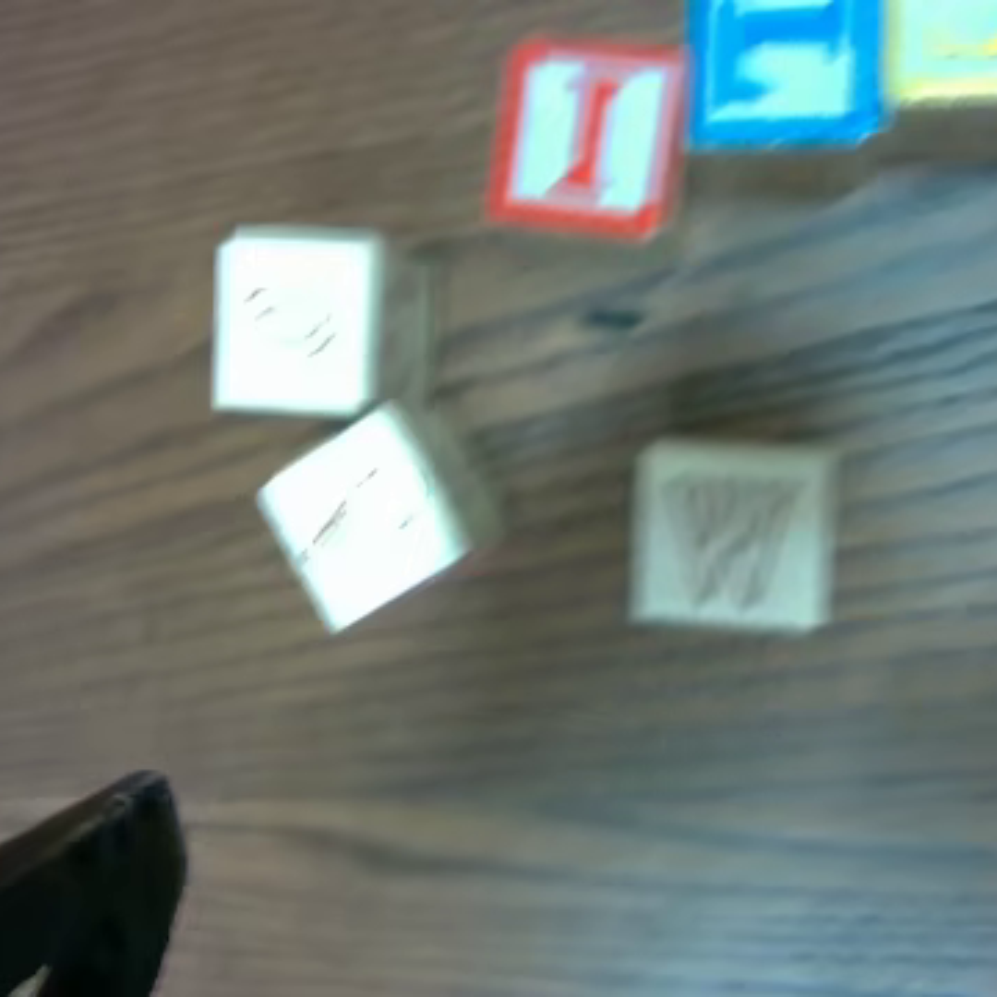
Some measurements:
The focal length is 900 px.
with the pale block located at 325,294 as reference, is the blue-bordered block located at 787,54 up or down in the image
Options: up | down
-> up
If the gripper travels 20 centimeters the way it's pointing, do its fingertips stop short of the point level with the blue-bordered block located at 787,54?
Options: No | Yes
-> No
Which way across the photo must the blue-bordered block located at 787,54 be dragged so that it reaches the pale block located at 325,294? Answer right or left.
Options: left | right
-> left
